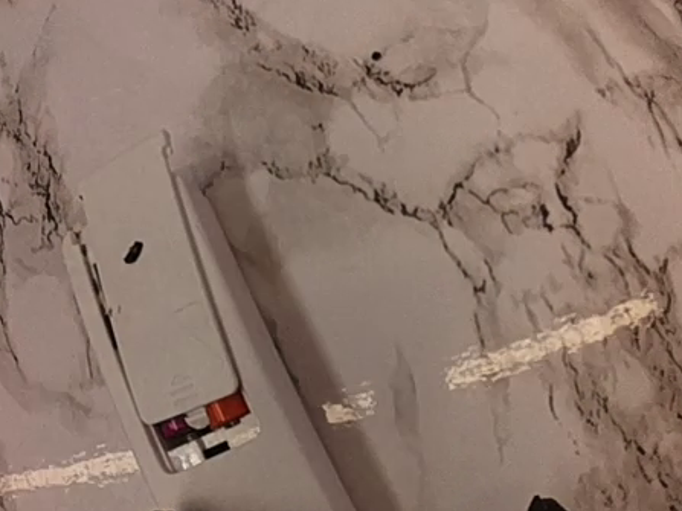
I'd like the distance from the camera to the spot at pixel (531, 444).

10.9 cm

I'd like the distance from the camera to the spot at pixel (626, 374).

10.9 cm

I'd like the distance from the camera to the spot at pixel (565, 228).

11.9 cm

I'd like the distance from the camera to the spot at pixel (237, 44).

14.3 cm

